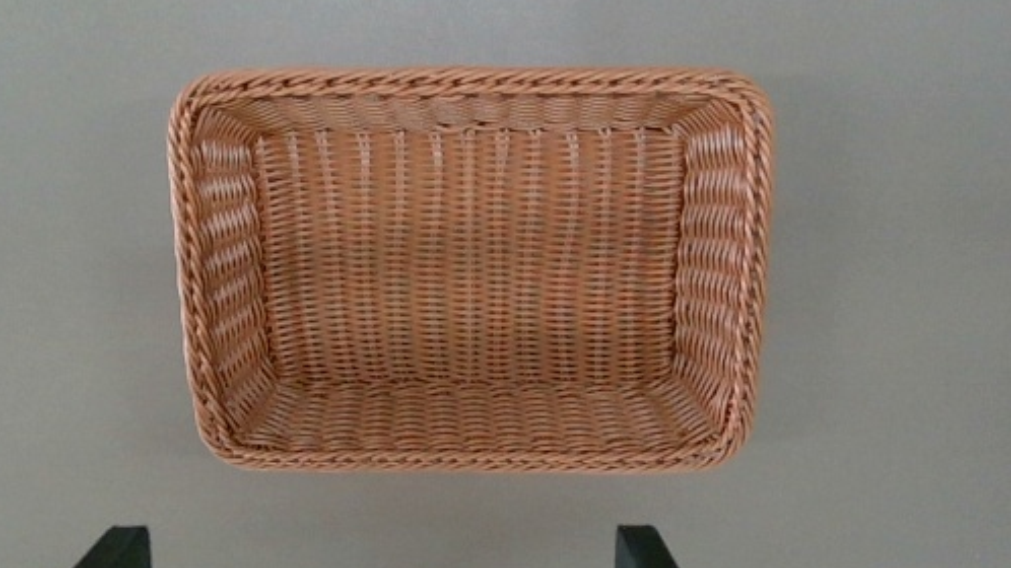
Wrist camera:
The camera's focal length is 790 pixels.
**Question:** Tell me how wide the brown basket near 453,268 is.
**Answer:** Approx. 0.238 m

